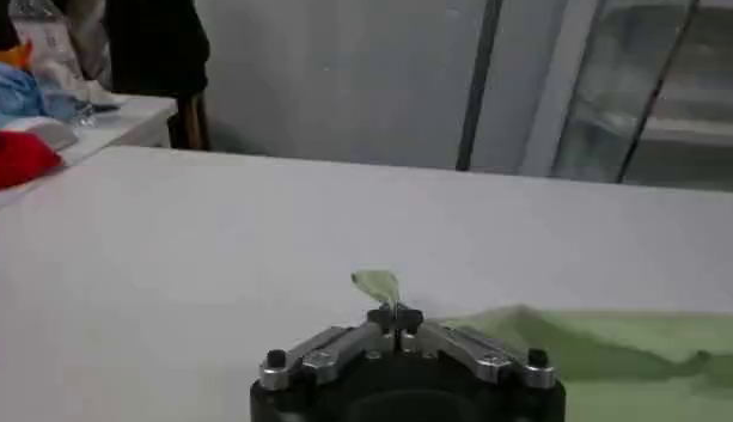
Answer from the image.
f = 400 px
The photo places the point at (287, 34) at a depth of 167.2 cm.
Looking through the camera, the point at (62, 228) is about 41.0 cm away.
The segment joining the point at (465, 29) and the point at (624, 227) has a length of 139.2 cm.
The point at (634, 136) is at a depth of 110.8 cm.
